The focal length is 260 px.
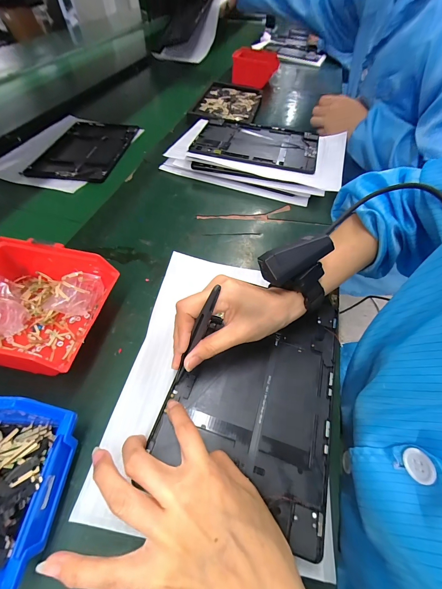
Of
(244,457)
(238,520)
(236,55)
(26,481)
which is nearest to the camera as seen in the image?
(238,520)

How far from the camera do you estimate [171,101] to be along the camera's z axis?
1.083 meters

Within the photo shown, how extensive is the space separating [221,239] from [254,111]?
1.570ft

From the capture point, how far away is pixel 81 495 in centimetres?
20.9

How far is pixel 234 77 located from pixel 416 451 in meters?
0.994

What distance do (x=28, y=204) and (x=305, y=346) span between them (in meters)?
0.488

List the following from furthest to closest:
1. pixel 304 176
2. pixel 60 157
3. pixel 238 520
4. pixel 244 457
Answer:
pixel 60 157
pixel 304 176
pixel 244 457
pixel 238 520

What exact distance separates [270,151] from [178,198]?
0.211m

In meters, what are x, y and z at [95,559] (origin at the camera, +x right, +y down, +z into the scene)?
(-0.075, 0.160, 0.157)

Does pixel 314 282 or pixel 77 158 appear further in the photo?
pixel 77 158

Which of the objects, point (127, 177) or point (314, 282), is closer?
point (314, 282)

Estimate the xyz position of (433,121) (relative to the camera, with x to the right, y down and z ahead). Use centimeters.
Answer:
(34.8, -28.4, 42.8)

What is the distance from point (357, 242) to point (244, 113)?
21.01 inches

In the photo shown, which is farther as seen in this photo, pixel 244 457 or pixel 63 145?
pixel 63 145

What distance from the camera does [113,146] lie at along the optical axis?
0.570 metres

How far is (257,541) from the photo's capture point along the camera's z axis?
15.9 centimetres

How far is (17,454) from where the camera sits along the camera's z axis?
200 mm

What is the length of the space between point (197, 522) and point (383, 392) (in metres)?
0.167

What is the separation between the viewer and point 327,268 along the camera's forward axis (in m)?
0.287

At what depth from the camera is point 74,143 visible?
1.845 feet

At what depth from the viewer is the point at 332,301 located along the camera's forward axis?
1.115 feet

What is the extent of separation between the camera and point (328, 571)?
7.51 inches

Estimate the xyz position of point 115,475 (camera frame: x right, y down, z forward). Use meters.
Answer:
(-0.071, 0.122, 0.176)
